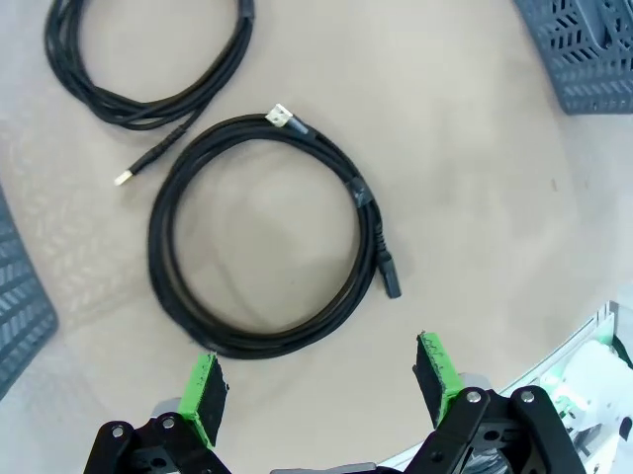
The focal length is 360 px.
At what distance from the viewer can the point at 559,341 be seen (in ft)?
1.115

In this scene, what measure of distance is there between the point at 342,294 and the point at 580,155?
0.969 ft

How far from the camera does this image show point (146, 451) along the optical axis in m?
0.080

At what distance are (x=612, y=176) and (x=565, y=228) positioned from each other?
0.116 m

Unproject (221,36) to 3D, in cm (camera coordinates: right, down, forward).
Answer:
(-6.7, -14.5, 21.8)

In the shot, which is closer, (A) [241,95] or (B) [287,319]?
(A) [241,95]

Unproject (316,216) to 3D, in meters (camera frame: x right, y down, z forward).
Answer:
(0.000, -0.018, 0.255)

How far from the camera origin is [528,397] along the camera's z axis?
0.288ft

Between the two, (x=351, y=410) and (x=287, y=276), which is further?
(x=351, y=410)

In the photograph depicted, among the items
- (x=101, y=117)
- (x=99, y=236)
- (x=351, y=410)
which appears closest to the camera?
(x=101, y=117)

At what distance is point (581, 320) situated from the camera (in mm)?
344

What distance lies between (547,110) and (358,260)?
24.3 centimetres

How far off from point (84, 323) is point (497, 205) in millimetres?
356

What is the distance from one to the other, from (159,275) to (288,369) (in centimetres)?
12.4

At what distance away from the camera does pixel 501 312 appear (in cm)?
30.9

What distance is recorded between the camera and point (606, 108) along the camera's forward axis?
229mm

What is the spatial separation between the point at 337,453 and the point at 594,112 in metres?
0.411

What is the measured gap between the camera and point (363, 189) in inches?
9.63

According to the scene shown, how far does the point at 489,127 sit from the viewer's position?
27.1cm

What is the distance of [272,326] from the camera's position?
0.863 ft

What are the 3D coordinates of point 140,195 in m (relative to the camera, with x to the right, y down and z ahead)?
(-0.121, -0.032, 0.227)

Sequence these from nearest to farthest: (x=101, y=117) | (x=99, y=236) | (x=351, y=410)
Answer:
(x=101, y=117) → (x=99, y=236) → (x=351, y=410)
